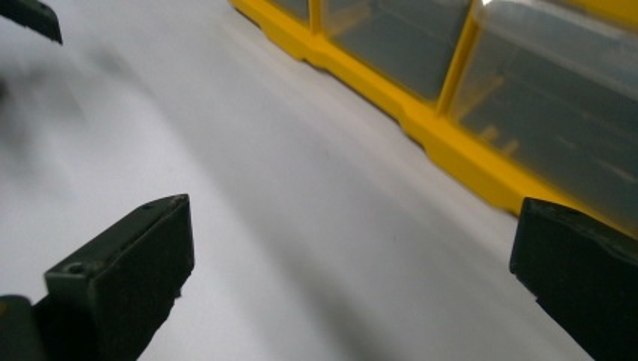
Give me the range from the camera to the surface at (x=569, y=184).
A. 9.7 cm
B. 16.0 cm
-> B.
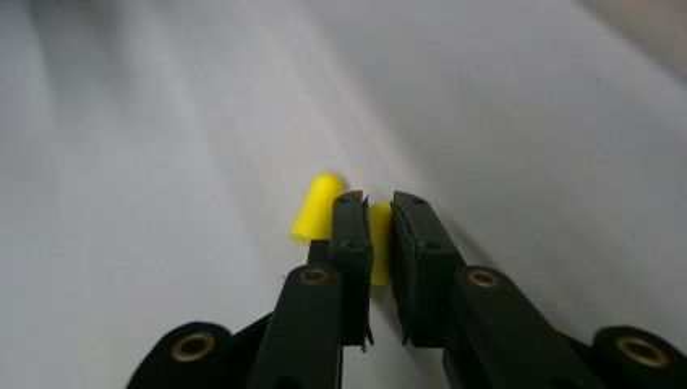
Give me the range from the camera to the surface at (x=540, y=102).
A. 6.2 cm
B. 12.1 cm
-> B.
